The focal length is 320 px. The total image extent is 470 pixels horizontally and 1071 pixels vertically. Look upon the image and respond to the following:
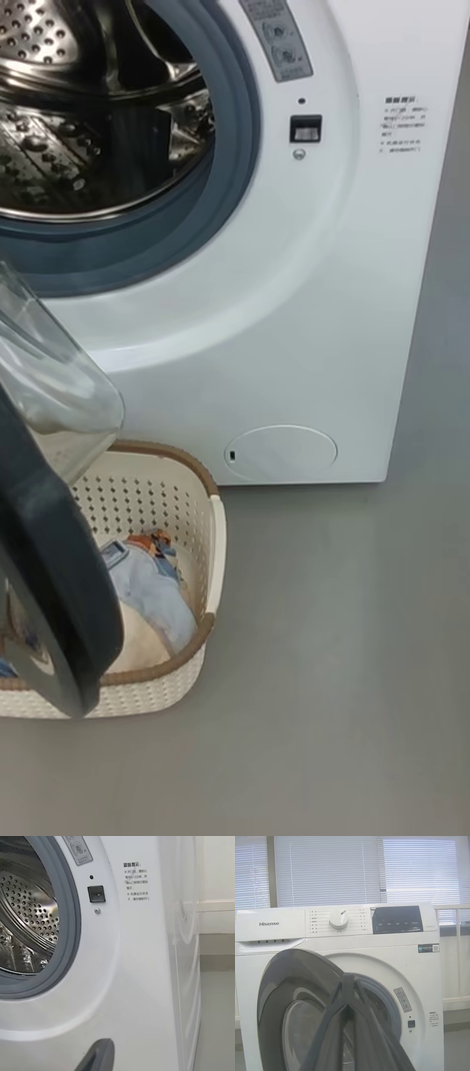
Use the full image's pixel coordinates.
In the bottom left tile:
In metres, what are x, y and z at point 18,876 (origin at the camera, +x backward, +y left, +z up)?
(-0.782, 0.218, 0.169)

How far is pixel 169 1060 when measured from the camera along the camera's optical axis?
1.664ft

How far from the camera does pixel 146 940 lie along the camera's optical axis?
43.6 cm

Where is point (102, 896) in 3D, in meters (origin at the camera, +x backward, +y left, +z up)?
(-0.448, 0.019, 0.075)

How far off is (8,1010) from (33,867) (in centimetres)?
33.2

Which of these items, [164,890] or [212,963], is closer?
[164,890]

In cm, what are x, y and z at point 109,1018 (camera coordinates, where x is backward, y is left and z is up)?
(-50.9, 1.4, -10.3)

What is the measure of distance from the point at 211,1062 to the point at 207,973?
1.624 feet

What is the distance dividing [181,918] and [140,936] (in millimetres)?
121

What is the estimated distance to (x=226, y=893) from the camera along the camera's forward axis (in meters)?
1.160

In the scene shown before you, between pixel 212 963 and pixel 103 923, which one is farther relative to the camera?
pixel 212 963

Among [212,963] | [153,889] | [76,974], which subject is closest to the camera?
[153,889]

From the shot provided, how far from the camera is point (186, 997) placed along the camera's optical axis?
0.575 m

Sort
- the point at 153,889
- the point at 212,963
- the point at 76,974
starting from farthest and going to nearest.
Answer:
1. the point at 212,963
2. the point at 76,974
3. the point at 153,889

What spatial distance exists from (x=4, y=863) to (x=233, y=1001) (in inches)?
28.84

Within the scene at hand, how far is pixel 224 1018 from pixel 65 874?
65.5 centimetres

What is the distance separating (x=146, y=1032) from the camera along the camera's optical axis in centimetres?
49.9

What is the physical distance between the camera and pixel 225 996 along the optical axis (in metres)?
1.014

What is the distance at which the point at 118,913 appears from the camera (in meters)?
0.450

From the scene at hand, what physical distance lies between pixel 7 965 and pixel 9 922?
5.94 inches

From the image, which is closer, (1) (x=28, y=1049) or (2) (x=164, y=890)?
(2) (x=164, y=890)

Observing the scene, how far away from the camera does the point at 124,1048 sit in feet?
1.720

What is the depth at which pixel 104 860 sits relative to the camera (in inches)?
16.85
